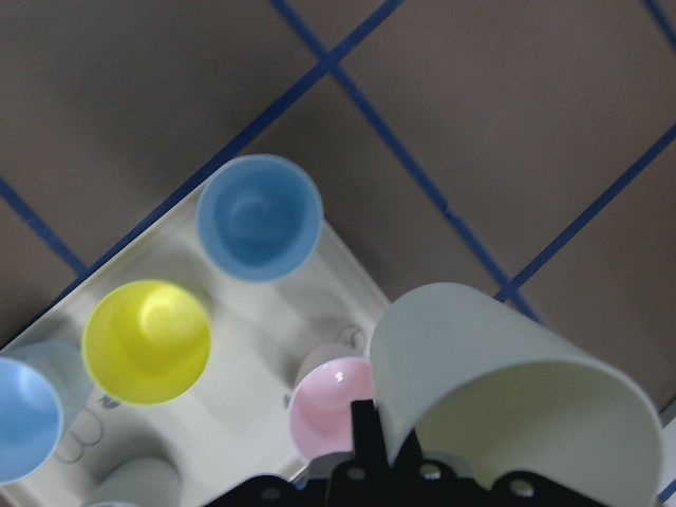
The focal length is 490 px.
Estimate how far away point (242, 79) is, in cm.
37.6
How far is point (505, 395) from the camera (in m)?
0.181
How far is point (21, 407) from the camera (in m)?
0.355
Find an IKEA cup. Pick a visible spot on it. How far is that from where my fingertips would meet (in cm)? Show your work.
Where the fingertips would meet: pixel (378, 431), depth ≈ 16.0 cm
IKEA cup: pixel (61, 382), depth ≈ 30.3 cm
Ahead = object depth - fingertip depth = 30.3 - 16.0 = 14.3 cm
Right of the fingertips ≈ -18.5 cm
Down from the fingertips ≈ 2.1 cm
Straight-line distance = √(ahead² + right² + down²) = √(14.3² + (-18.5)² + 2.1²) = 23.5 cm
